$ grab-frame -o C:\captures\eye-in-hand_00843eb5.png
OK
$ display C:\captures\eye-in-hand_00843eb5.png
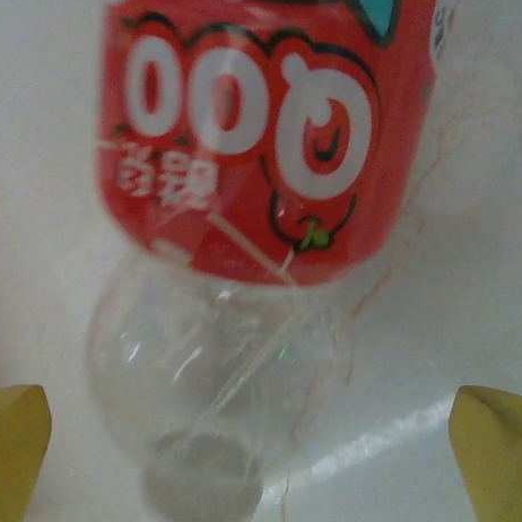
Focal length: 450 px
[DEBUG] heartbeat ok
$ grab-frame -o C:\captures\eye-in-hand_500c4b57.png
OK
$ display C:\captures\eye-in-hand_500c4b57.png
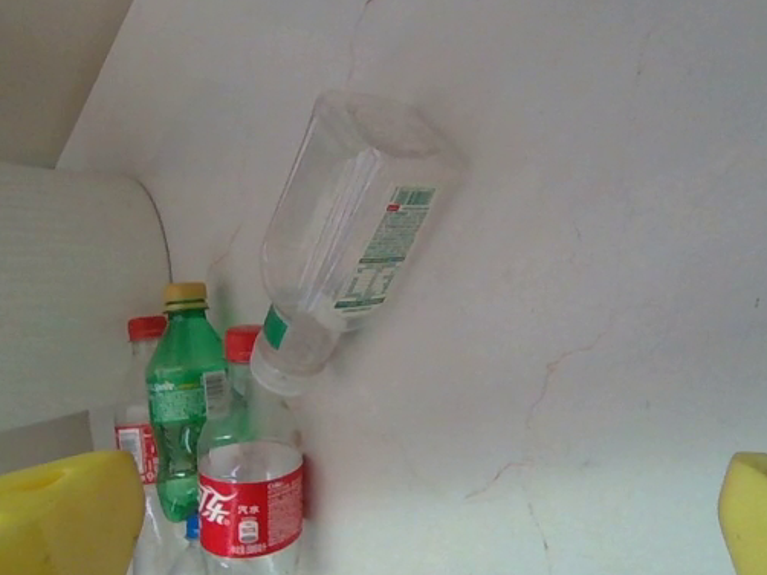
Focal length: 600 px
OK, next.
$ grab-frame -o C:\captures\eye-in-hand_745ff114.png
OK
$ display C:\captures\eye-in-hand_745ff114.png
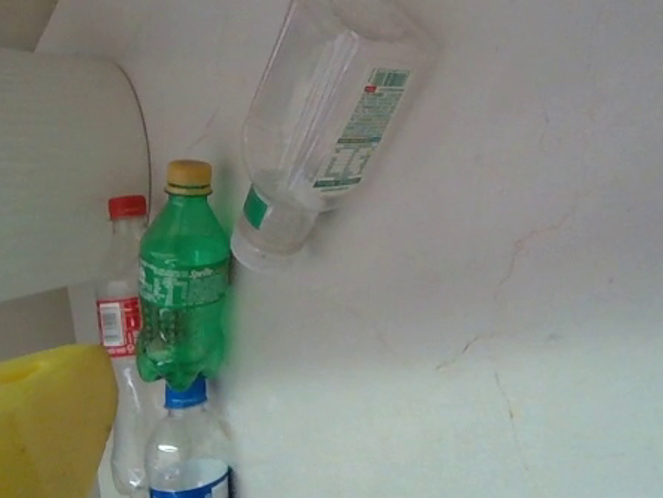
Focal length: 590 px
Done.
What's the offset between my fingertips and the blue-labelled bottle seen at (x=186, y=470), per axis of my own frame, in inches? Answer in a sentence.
The gripper-frame move from the fingertips to the blue-labelled bottle seen at (x=186, y=470) is 5.9 inches to the left, 12.5 inches down and 8.2 inches forward.
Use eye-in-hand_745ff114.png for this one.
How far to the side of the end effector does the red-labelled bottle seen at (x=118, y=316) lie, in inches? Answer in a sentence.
Relative to the jaws, the side-to-side position of the red-labelled bottle seen at (x=118, y=316) is 8.6 inches to the left.
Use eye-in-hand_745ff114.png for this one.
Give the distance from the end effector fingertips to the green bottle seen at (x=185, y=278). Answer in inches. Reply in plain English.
Distance from the fingertips to the green bottle seen at (x=185, y=278): 13.6 inches.
